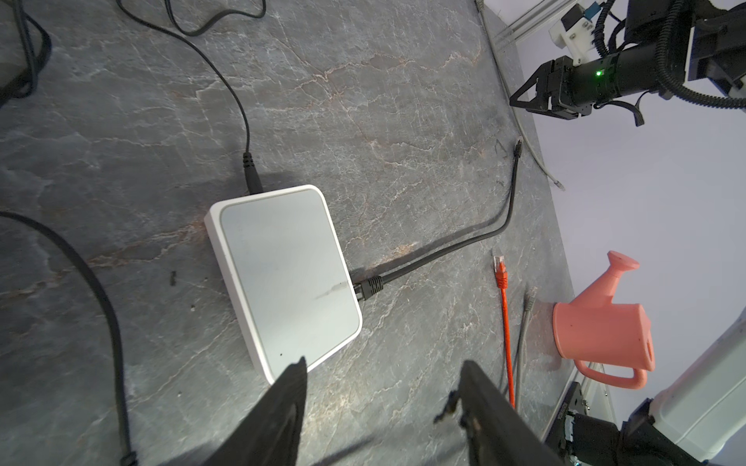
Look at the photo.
1. What's the as-the-crow-flies distance from the white switch seen at (x=283, y=274) to the black plug seen at (x=369, y=287)?
About 7.3 centimeters apart.
2. the white switch how wide
Close to 7.2 centimeters.
3. The white switch — real length?
I'd guess 10.5 centimeters.
